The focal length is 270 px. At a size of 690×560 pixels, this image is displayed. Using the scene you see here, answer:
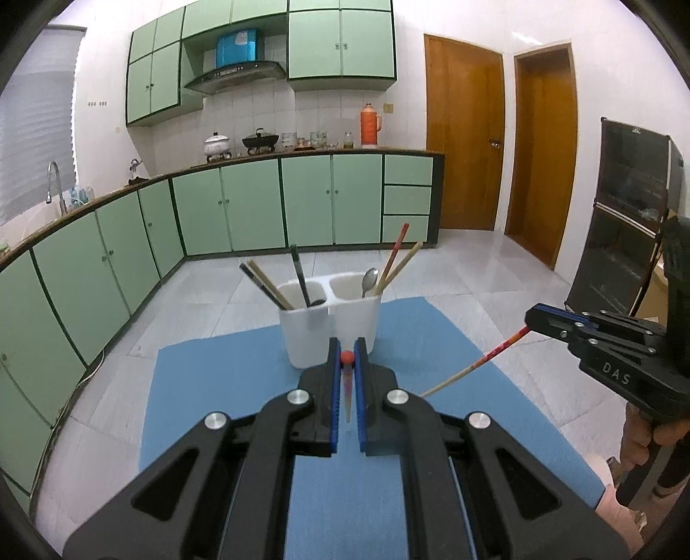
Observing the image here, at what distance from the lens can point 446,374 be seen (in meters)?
0.381

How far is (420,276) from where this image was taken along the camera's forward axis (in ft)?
5.565

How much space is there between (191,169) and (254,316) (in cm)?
128.6

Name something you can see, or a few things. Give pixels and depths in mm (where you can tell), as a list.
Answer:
- blue mat [207,388]: 354 mm
- white two-compartment holder [330,328]: 380 mm
- dark glass cabinet [625,224]
- red-ended chopstick [346,358]
- spoon [370,278]: 403 mm

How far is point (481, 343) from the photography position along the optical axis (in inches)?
44.24

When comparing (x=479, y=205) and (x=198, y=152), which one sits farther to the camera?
(x=479, y=205)

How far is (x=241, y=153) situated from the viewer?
2074 mm

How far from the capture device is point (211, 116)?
1.858 m

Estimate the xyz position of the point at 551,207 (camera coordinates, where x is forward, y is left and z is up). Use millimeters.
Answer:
(1840, -1900, 698)

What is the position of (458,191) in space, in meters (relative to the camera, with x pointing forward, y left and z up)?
(2.375, -1.115, 0.921)

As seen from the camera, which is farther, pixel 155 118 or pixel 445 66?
pixel 445 66

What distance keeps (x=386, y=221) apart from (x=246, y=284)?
1101 millimetres

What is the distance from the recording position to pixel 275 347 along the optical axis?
442mm

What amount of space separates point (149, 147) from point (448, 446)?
2.994 m

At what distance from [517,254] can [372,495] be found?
7.864ft

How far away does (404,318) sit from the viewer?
0.512 meters

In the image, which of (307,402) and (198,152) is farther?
(198,152)

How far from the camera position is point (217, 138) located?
1.721m
